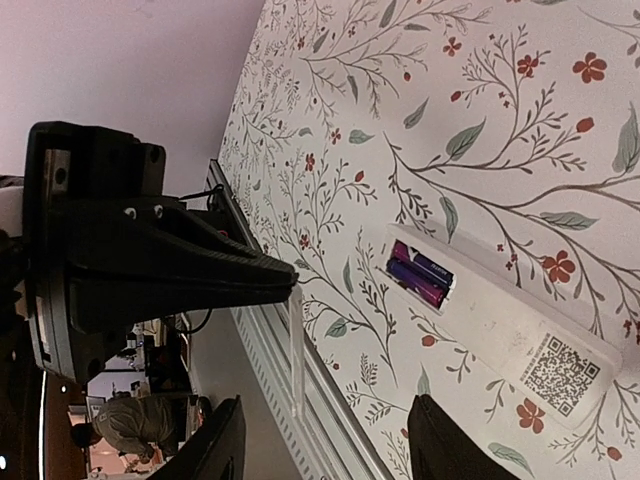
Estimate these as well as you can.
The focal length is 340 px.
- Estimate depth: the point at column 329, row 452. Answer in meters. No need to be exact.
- I'd estimate 0.27 m.
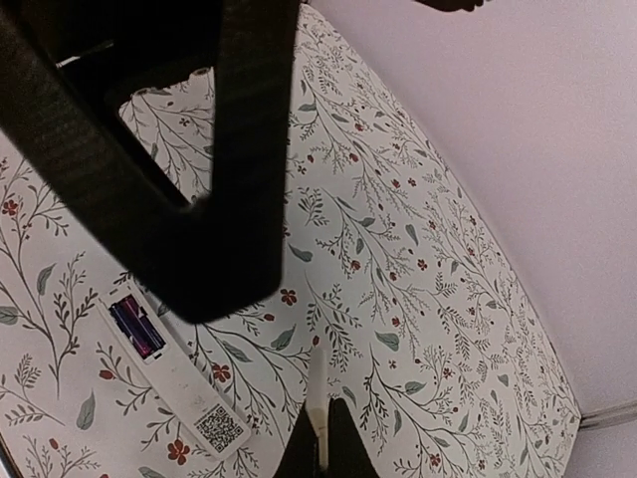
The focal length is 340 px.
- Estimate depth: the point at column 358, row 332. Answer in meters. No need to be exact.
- I'd estimate 0.33 m.
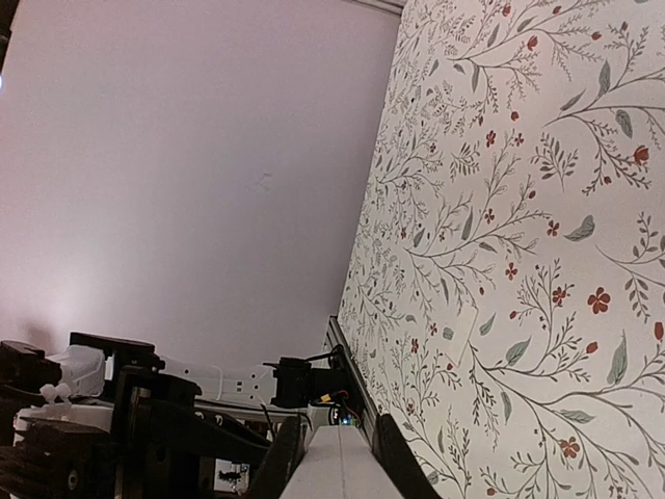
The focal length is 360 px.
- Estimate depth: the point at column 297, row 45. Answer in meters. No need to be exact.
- I'd estimate 0.66 m.
